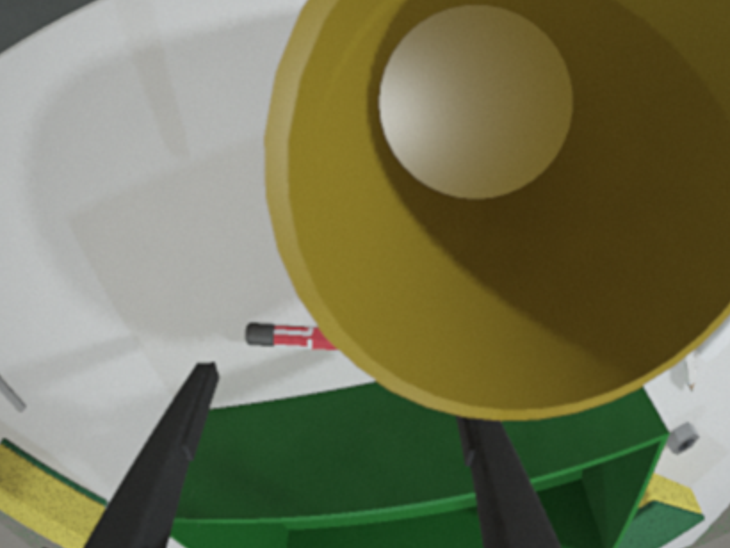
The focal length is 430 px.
farther target (the bin @ (389, 470), the sponge @ (659, 520)) = the sponge
point (4, 137) depth from viewpoint = 11.7 cm
the cup @ (529, 155) depth (from camera) = 12.1 cm
the nut @ (679, 436) distance from viewpoint = 19.9 cm
Distance (the sponge @ (659, 520), point (433, 516)) = 15.9 cm
spatial distance the cup @ (529, 155) to the nut @ (679, 436) = 20.9 cm
